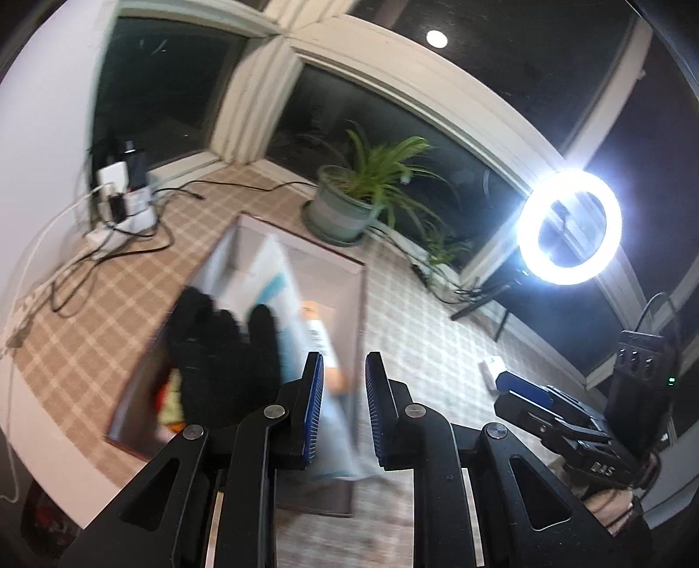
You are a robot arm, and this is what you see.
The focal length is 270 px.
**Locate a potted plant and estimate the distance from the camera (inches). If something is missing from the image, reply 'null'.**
(345, 210), 19.2 inches

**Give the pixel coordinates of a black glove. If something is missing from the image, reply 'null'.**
(219, 349)

